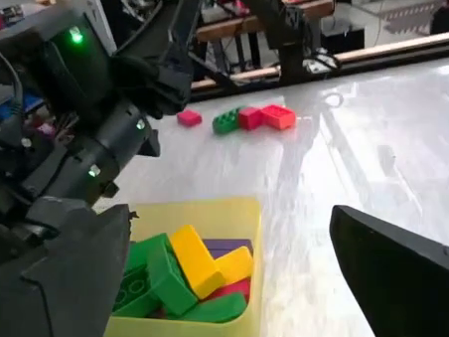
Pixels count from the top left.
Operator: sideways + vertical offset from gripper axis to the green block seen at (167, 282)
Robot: 1.3 inches left / 4.2 inches down.
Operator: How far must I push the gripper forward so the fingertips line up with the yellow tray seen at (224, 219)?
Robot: 6.8 inches.
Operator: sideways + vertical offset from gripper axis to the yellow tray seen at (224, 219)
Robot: 0.5 inches right / 3.9 inches down.
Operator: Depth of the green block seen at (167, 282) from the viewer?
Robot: 9.4 inches.
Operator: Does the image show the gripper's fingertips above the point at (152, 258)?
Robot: Yes.
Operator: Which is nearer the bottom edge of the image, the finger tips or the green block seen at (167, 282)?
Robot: The green block seen at (167, 282).
